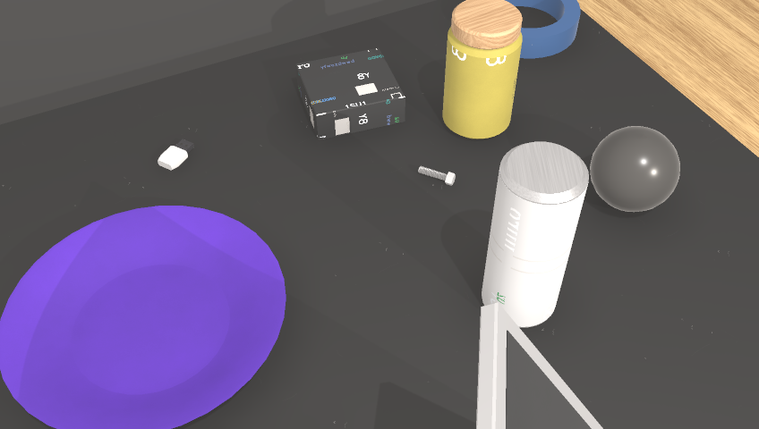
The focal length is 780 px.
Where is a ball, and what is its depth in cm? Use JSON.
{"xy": [635, 169], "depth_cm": 57.7}
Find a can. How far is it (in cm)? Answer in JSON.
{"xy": [533, 229], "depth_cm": 47.0}
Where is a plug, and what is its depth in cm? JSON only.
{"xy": [175, 155], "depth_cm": 66.2}
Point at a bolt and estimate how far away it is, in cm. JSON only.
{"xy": [439, 175], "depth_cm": 64.5}
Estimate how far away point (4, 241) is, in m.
0.61
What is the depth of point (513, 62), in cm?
62.7
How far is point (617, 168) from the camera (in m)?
0.58
